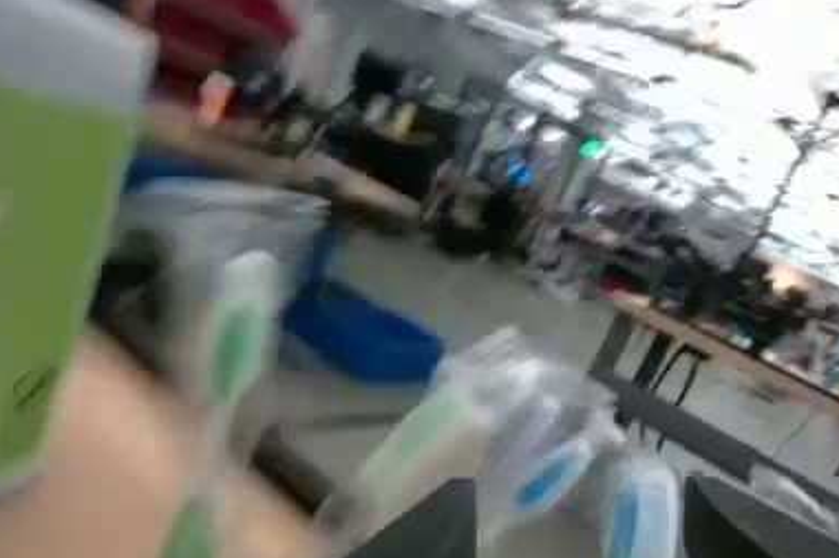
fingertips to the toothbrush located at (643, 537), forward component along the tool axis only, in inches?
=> Estimated 1.7 in.
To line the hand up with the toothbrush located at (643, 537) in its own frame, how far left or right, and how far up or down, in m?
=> Shift 0.019 m right and 0.034 m down.
